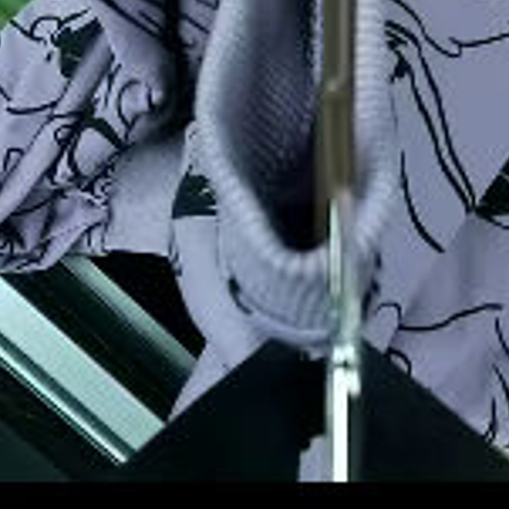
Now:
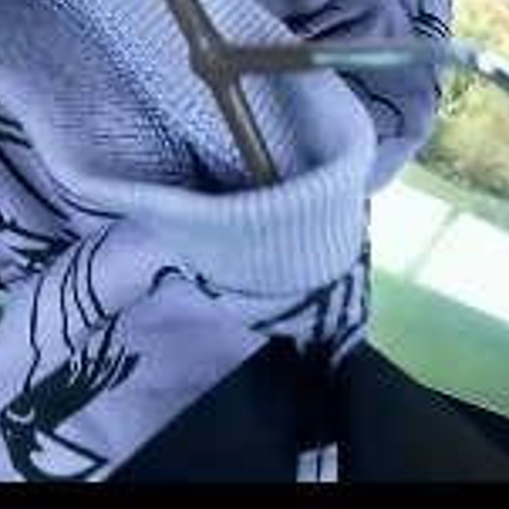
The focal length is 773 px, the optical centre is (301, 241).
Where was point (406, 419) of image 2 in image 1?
on the gripper
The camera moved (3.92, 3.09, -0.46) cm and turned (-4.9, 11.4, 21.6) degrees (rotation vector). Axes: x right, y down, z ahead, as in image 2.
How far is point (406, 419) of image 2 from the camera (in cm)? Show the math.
Match in image 1: it moves with the camera, so can't triangulate
Depth by eye ≈ 14.6 cm
